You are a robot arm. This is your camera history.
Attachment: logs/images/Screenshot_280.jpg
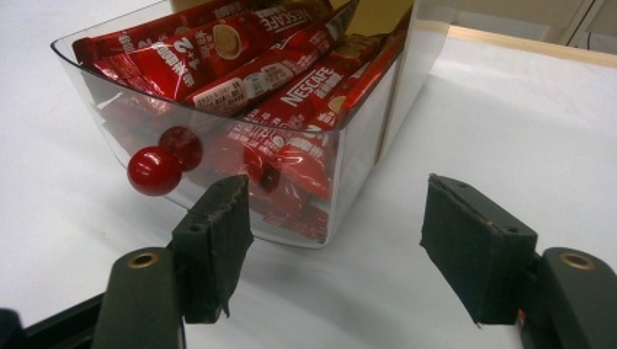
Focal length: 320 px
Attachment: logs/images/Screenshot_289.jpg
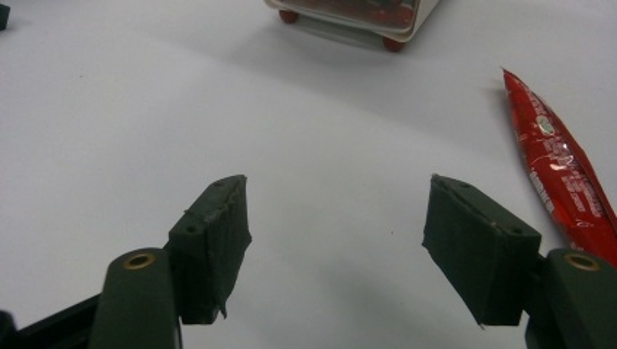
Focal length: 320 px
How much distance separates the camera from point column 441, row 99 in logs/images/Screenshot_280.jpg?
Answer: 24.5cm, roughly.
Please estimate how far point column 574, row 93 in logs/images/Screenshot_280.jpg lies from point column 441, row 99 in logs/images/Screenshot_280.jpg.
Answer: 11.3cm
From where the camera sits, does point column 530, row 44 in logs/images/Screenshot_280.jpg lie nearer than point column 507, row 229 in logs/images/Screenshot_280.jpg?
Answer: No.
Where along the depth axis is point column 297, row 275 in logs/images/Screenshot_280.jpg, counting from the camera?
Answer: Roughly 14.4cm from the viewpoint.
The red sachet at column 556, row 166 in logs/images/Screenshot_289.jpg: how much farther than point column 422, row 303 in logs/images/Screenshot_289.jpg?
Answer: The red sachet at column 556, row 166 in logs/images/Screenshot_289.jpg sits 2.0cm further back.
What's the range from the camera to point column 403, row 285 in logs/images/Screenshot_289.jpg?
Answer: 13.3cm or so.
